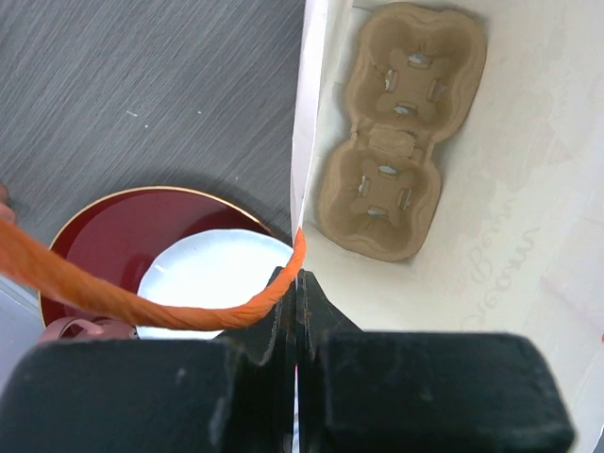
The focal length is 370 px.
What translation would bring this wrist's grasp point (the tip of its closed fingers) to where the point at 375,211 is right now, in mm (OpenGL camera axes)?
(71, 34, -197)

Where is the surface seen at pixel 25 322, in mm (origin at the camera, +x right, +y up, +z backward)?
(-337, -114, -445)

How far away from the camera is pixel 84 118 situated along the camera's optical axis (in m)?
0.364

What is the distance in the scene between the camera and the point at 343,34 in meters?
0.330

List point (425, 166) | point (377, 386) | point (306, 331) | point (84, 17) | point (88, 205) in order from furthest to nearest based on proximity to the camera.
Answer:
point (88, 205)
point (84, 17)
point (425, 166)
point (306, 331)
point (377, 386)

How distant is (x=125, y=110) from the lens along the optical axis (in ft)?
1.185

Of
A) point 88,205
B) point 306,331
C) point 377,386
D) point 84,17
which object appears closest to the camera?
point 377,386

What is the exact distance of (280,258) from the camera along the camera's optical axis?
1.198 ft

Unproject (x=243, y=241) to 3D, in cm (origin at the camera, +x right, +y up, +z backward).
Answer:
(-5.8, -1.2, -35.9)

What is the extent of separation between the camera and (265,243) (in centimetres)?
35.8

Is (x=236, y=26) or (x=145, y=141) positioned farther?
(x=145, y=141)

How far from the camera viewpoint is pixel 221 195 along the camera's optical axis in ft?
1.269

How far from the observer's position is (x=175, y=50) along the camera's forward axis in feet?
1.126

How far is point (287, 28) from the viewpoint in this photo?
336mm

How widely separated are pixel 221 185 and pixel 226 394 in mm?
364

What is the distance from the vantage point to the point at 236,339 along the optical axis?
0.078m

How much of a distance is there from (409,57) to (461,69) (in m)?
0.046

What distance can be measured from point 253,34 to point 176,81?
0.282 feet

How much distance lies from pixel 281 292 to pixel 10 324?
49.7 centimetres

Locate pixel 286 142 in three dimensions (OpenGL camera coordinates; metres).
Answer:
(-0.016, 0.085, -0.369)

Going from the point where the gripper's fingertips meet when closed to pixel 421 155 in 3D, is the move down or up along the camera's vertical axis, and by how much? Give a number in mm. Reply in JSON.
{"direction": "up", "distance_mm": 81}

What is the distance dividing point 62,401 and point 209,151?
36.1 cm

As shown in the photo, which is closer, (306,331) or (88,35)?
(306,331)

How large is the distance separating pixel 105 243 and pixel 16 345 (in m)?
0.193

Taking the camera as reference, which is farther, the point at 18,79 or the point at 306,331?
the point at 18,79

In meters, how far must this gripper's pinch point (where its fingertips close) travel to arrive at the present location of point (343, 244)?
0.203

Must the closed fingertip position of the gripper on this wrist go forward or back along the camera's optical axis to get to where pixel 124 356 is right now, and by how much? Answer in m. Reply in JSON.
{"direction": "back", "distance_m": 0.116}
